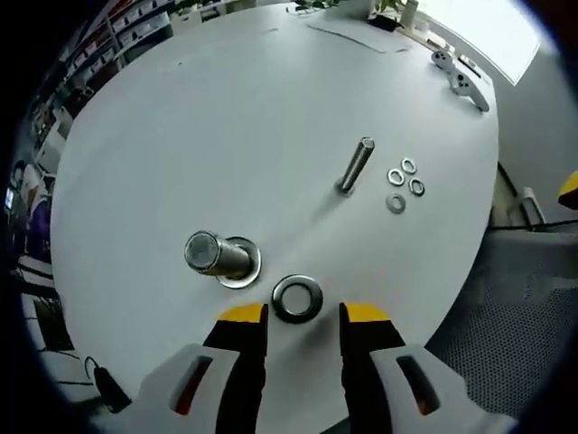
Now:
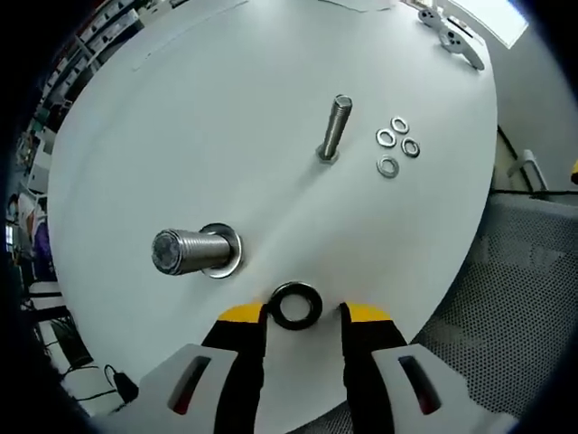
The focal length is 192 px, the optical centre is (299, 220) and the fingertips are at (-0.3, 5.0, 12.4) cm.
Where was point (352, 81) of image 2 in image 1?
[369, 121]
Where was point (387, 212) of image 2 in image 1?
[394, 244]
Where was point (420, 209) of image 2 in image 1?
[422, 242]
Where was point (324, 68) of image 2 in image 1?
[345, 107]
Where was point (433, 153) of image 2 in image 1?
[437, 192]
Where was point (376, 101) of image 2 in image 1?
[389, 141]
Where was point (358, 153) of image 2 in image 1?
[370, 188]
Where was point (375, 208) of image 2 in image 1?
[383, 239]
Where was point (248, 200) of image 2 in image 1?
[269, 221]
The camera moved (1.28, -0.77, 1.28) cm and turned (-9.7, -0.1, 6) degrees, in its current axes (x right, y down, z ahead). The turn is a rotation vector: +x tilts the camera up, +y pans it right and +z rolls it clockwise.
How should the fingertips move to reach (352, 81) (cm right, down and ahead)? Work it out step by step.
In image 1: (369, 121)
Lens distortion: too large to triangulate
Depth ~ 14.9 cm
Right of the camera ~ 5.3 cm
Down from the camera ~ -13.8 cm
From the fingertips = (right, down, depth) - fingertips = (5.3, -13.8, 14.9) - (-0.3, 5.0, 12.4) = (5.6, -18.8, 2.5) cm
Would closing now pinch that exact spot? no
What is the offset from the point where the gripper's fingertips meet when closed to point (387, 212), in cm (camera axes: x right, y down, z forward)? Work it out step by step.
In image 1: (394, 244)
Lens distortion: too large to triangulate
Depth ~ 13.2 cm
Right of the camera ~ 6.6 cm
Down from the camera ~ -0.6 cm
From the fingertips = (right, down, depth) - fingertips = (6.6, -0.6, 13.2) - (-0.3, 5.0, 12.4) = (6.9, -5.6, 0.8) cm
Would closing now pinch that exact spot? no
